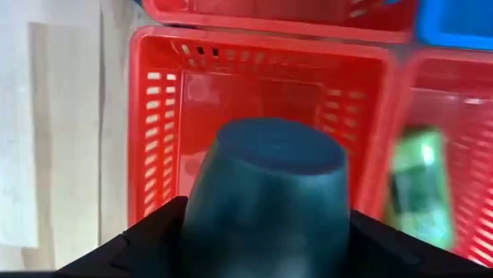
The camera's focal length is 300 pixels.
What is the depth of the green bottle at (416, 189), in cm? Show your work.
Real size ≈ 3.3 cm
Edges: (390, 192), (448, 187)
Apparent size = √((448 − 390)² + (192 − 187)²) = 58 px
Distance = focal length × real size / apparent size = 300 × 3.3 / 58 = 17.1 cm
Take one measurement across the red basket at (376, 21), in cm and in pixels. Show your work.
Real size ≈ 10.3 cm
Edges: (159, 21), (413, 21)
Apparent size = 413 − 159 = 254 px
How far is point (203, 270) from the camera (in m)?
0.07
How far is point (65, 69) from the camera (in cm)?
18.0
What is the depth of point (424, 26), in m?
0.12
